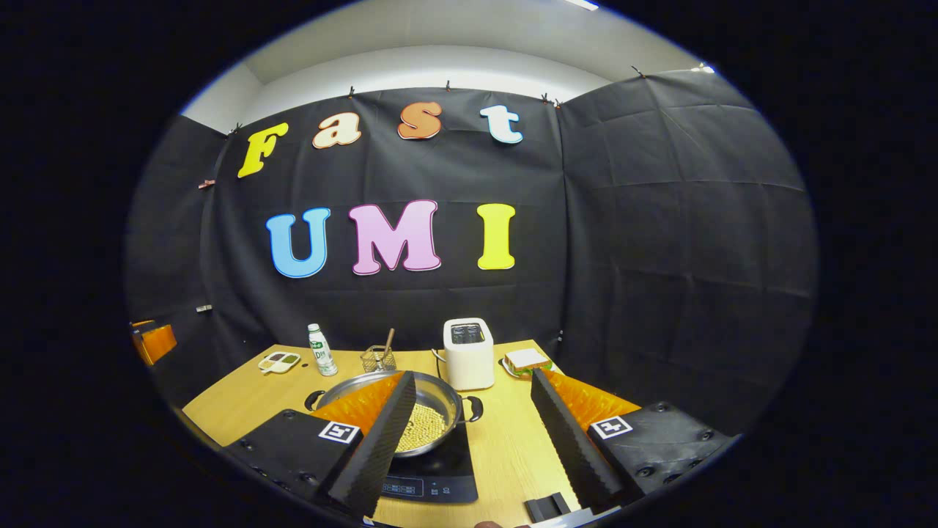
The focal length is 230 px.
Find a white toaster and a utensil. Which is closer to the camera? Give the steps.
White toaster: pixel (467, 353), depth ≈ 53.6 cm
Utensil: pixel (390, 335), depth ≈ 69.6 cm
Comparison: 53.6 < 69.6
Closer: white toaster
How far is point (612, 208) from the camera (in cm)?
81.0
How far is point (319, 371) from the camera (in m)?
0.627
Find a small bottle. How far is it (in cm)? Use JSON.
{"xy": [320, 350], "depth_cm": 59.4}
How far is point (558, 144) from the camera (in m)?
1.023
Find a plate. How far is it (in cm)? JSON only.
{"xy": [506, 369], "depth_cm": 63.6}
